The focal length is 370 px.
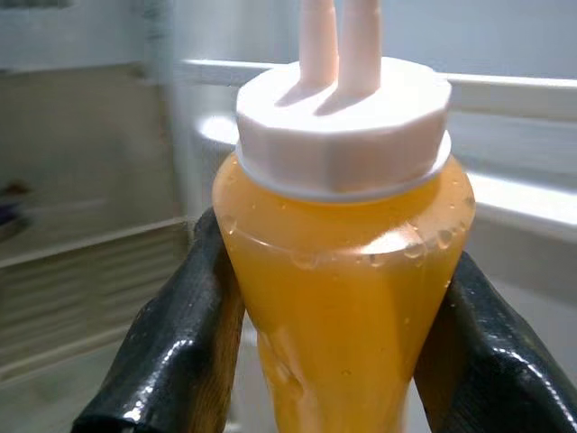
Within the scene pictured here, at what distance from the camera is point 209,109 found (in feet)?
0.725

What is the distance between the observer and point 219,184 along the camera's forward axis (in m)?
0.067

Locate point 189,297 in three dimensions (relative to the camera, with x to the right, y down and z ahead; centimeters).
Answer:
(-1.6, 1.4, 6.0)

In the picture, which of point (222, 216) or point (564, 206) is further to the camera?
point (564, 206)

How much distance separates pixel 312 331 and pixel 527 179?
0.107 m

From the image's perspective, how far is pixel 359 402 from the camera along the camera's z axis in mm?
71

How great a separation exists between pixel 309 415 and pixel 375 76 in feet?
0.227

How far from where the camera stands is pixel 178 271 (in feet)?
0.216

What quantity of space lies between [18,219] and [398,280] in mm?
510

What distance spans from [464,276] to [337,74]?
0.043 m

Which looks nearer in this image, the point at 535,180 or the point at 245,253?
the point at 245,253

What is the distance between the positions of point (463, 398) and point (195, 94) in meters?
0.210

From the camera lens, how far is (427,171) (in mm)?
60

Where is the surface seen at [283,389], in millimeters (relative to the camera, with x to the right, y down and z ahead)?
(-1, 37, 76)

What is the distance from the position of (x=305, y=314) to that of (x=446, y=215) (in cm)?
2.9

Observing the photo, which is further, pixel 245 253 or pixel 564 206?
pixel 564 206

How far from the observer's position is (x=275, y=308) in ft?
0.208

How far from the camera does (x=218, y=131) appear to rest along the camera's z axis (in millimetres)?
215

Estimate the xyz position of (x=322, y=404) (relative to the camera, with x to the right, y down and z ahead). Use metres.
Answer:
(0.007, 0.039, 0.074)

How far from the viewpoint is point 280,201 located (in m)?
0.059

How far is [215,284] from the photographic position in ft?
0.207
